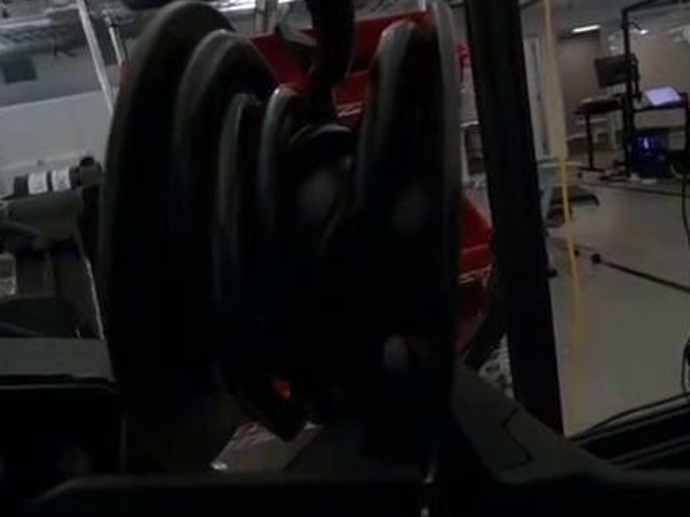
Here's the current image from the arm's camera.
What's the depth to the spot at (610, 131), in feet? -> The spot at (610, 131) is at a depth of 15.4 ft.
What's the depth to the spot at (663, 253), in feet? -> The spot at (663, 253) is at a depth of 10.1 ft.
What's the depth to the spot at (514, 31), in feet? -> The spot at (514, 31) is at a depth of 1.3 ft.
What's the depth to the spot at (592, 340), in feet? -> The spot at (592, 340) is at a depth of 7.6 ft.
What's the depth to the spot at (258, 190), in feet? -> The spot at (258, 190) is at a depth of 0.3 ft.
What's the depth to the spot at (26, 56), in feet? -> The spot at (26, 56) is at a depth of 14.8 ft.
